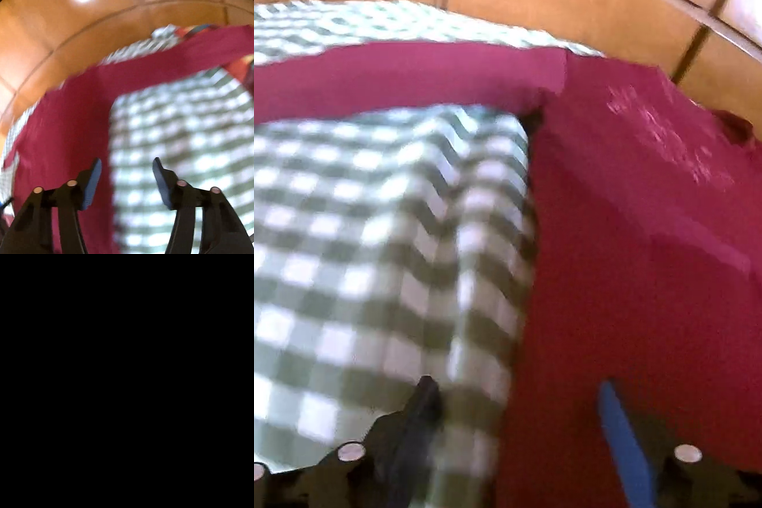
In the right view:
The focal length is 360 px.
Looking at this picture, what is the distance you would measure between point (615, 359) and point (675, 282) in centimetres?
6.5

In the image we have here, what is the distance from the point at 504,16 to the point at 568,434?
539 millimetres

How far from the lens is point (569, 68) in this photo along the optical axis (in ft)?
0.99

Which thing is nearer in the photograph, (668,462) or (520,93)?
(668,462)

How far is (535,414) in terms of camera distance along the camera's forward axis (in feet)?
0.39

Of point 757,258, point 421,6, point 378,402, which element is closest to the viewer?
point 378,402

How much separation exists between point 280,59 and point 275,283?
0.23 meters

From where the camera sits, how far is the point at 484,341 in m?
0.13

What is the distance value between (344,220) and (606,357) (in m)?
0.13

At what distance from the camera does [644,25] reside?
0.42 metres

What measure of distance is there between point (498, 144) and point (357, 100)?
0.341 ft

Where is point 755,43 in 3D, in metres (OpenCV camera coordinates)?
(0.381, -0.350, 0.385)

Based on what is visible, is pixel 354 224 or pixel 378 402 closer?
pixel 378 402

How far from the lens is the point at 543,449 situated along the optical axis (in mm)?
110

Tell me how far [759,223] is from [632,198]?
13.9 cm

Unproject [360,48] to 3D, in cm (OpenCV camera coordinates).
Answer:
(-12.1, -17.4, 24.3)

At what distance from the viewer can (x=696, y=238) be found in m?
0.20

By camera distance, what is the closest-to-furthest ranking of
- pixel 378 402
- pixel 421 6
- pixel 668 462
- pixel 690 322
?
pixel 668 462
pixel 378 402
pixel 690 322
pixel 421 6

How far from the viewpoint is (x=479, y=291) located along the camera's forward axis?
14.0 cm

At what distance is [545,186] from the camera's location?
19.4 cm

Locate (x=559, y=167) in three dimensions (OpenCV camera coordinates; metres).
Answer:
(0.030, -0.051, 0.206)

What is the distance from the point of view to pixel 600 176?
211 mm

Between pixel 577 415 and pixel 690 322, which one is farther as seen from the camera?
pixel 690 322
